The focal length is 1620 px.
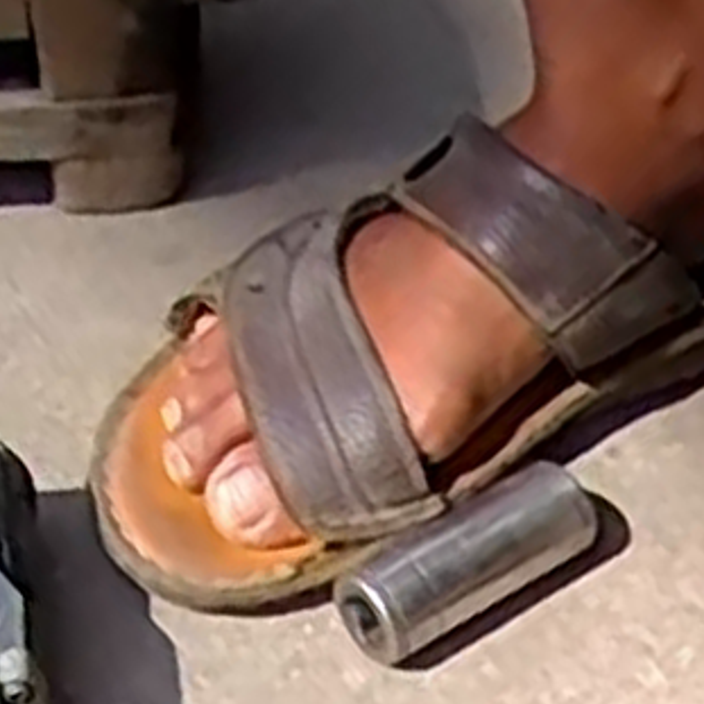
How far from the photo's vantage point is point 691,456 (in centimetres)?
53.6

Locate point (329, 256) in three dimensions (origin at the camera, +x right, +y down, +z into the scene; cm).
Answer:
(-0.7, -3.0, 51.4)

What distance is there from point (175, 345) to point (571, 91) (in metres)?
0.144

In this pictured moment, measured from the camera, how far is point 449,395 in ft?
1.563

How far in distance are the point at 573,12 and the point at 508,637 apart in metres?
0.180

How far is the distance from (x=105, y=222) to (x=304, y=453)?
0.129 m

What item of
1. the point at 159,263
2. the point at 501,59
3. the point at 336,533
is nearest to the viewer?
the point at 336,533

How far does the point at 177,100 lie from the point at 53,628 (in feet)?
0.578

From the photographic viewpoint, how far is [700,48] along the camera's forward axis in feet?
1.009

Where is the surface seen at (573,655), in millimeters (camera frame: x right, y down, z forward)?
(65, 90, 483)

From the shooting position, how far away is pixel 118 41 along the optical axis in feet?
1.682

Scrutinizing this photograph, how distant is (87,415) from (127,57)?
11.3cm

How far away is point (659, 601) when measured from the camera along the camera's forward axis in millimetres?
500

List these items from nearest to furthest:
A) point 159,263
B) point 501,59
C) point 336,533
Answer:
1. point 336,533
2. point 159,263
3. point 501,59

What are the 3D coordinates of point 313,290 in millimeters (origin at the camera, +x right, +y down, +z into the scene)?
(-12, -19, 504)

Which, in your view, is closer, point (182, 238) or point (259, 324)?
point (259, 324)

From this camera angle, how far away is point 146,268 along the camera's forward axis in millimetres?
551

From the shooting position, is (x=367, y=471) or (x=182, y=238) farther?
(x=182, y=238)

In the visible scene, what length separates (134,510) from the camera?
471 millimetres

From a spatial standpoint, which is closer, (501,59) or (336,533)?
(336,533)

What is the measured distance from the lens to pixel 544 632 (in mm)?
487

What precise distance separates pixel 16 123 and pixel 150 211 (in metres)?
0.061

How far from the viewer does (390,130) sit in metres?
0.619
